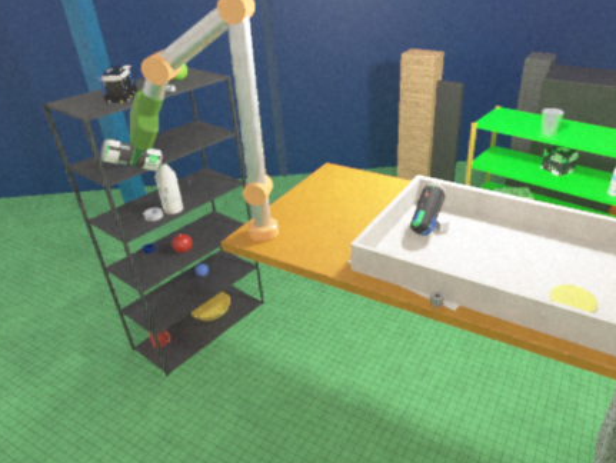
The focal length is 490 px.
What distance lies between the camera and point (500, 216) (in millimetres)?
1290

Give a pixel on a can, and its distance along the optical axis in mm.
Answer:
(126,155), 1232 mm

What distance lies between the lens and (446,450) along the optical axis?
5.400 feet

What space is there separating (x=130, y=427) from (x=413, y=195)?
134.4cm

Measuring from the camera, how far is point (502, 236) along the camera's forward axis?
4.021 feet

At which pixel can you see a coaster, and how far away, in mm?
(573, 297), 1004 mm

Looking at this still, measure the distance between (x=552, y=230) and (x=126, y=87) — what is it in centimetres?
133.9

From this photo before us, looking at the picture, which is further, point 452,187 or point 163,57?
point 452,187

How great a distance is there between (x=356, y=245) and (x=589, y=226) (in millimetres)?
601

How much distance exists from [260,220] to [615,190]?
1465 mm

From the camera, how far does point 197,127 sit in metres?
1.974

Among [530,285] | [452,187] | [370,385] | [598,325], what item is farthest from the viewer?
[370,385]

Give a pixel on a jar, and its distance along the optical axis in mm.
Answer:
(428, 209), 1221 mm

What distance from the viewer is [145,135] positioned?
1.132m

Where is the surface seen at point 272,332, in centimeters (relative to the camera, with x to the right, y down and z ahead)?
(-15.5, 45.1, 220.6)

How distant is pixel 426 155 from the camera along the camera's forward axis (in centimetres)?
254.6

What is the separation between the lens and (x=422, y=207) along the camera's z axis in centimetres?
122.7

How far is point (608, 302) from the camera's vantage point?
0.990 m

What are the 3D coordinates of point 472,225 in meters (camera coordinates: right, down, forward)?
(0.447, -0.018, 1.281)
